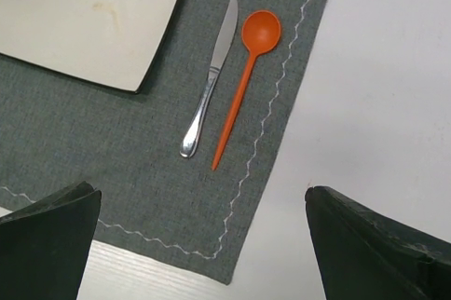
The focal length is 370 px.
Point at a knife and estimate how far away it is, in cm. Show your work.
Pixel: (229, 24)
Edge pixels: (185, 156), (237, 2)
Size in pixels = √((237 - 185)² + (156 - 2)²) = 163 px
Physical size ≈ 18.1 cm
Depth = focal length · physical size / size in pixels = 370 · 18.1 / 163 = 41.1 cm
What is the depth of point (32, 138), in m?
0.406
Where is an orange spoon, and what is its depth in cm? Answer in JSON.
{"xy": [262, 29], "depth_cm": 38.9}
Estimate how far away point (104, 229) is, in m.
0.387
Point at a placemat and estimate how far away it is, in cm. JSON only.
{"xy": [7, 131], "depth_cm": 41.0}
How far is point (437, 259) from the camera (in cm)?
7.2
